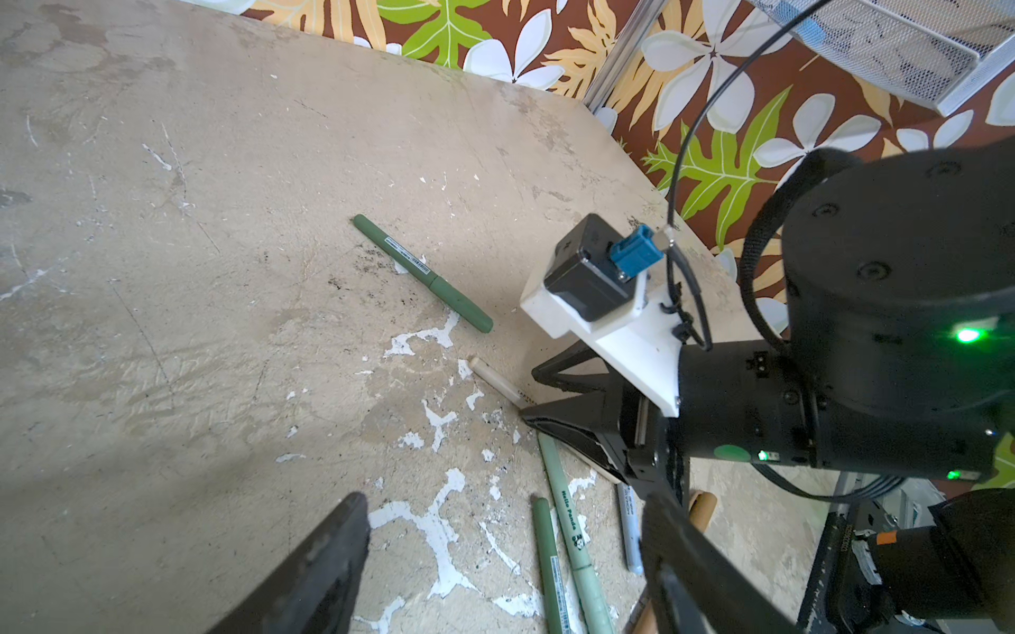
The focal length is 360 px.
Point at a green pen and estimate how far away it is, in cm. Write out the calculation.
Position in the image: (442, 289)
Edges: (353, 219), (492, 329)
Size in the image = √((492 - 353)² + (329 - 219)²) = 177 px
Physical size ≈ 13.9 cm
Distance = focal length × physical size / size in the image = 360 × 13.9 / 177 = 28.3 cm
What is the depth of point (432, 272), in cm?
28.4
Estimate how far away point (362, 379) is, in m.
0.226
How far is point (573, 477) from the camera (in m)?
0.259
